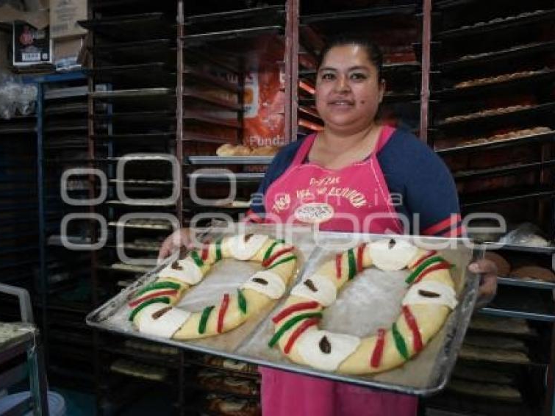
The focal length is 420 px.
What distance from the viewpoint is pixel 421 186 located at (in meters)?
1.32

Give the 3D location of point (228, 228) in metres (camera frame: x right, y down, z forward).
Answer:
(-0.19, 0.08, 1.62)

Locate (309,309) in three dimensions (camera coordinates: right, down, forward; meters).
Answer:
(0.09, 0.28, 1.15)

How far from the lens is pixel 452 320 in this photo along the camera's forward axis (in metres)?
1.04

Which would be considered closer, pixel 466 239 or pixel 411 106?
pixel 466 239

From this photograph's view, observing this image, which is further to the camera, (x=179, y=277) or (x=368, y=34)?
(x=368, y=34)

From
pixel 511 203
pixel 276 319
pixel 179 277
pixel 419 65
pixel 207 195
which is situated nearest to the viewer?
pixel 276 319

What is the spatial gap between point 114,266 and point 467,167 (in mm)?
2260

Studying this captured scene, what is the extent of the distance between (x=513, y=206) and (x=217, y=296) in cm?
196

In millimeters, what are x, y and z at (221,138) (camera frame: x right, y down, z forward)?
(-380, -471, 2822)

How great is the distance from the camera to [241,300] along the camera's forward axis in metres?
1.19

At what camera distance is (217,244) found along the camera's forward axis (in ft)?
4.98

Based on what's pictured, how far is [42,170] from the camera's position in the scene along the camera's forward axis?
10.2ft

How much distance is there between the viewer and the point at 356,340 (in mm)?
1019

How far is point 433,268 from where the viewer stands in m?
1.16

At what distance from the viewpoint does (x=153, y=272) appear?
4.64 feet

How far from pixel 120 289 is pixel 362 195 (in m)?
2.08

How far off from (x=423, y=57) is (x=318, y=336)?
1.56m

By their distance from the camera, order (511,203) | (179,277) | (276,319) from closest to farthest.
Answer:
(276,319) < (179,277) < (511,203)

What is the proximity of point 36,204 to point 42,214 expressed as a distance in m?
0.86

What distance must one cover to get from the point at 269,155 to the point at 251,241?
3.28 feet

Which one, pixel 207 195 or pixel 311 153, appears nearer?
pixel 311 153

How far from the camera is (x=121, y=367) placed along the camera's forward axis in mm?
2796
